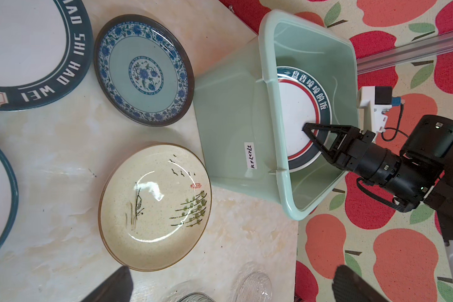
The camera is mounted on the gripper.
After a pan to centre the blue patterned plate at column 142, row 65 that goes twice as far as needed, on which side of centre does the blue patterned plate at column 142, row 65 end up, left or right? right
Which way should the wrist camera pan, left or right, to bring the blue patterned plate at column 142, row 65 to the middle of the image? left
Which side of the image centre has room free of the cream plate at column 155, row 207, right or left? right
